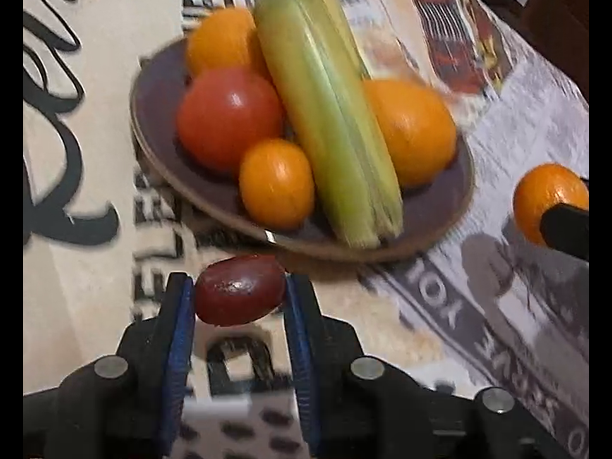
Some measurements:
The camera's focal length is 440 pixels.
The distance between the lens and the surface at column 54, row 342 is 14.5 centimeters.
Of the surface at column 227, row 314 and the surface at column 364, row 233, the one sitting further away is the surface at column 364, row 233.
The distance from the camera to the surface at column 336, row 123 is 16.5 centimeters.
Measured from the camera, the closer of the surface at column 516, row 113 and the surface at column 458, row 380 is the surface at column 458, row 380.
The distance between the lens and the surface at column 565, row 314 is 22.7 centimeters.
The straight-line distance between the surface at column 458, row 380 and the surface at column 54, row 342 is 17.2 centimeters.
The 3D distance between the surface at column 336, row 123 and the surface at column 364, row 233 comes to 4.4 centimeters.
